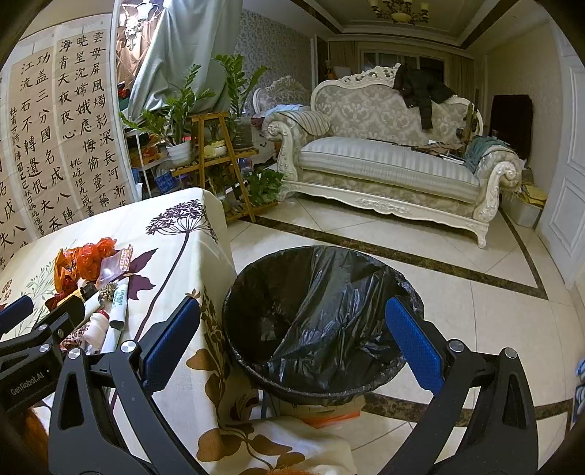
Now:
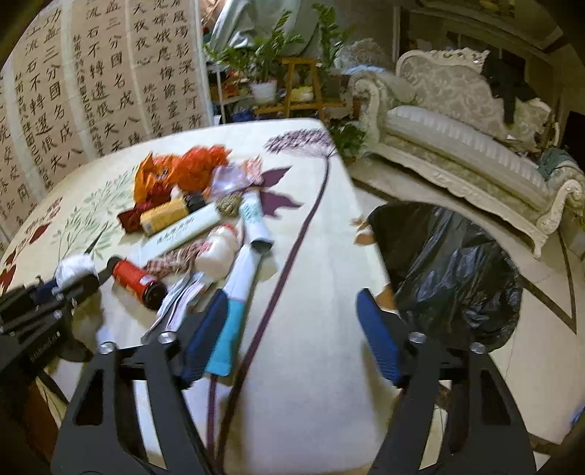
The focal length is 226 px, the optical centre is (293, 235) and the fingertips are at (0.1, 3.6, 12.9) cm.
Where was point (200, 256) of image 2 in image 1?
[84, 334]
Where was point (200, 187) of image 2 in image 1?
[94, 277]
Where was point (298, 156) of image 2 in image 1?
[168, 234]
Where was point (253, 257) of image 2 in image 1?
[115, 333]
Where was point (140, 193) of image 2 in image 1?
[58, 284]
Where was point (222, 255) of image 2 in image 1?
[95, 334]
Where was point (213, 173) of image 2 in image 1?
[101, 264]
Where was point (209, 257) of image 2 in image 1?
[89, 335]
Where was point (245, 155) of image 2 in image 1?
[131, 239]
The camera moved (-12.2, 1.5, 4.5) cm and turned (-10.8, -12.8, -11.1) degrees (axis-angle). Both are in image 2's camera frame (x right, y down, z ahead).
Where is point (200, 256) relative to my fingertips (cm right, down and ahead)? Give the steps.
In image 1: (84, 334)
Lens distortion: too large to triangulate
Depth by eye ≈ 14.6 cm
Right of the camera ≈ -6.4 cm
Down from the camera ≈ 1.4 cm
Offset = (right, down, depth) − fingertips = (-6.4, 1.4, 14.6) − (0.1, 3.6, 12.9) = (-6.5, -2.2, 1.7) cm
Is that point where the fingertips would close? no
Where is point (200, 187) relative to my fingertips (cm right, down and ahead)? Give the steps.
In image 1: (94, 277)
Lens distortion: too large to triangulate
Depth by eye ≈ 23.6 cm
Right of the camera ≈ -10.4 cm
Down from the camera ≈ -5.5 cm
Offset = (right, down, depth) − fingertips = (-10.4, -5.5, 23.6) − (0.1, 3.6, 12.9) = (-10.5, -9.1, 10.7) cm
Is that point where the fingertips would close? no
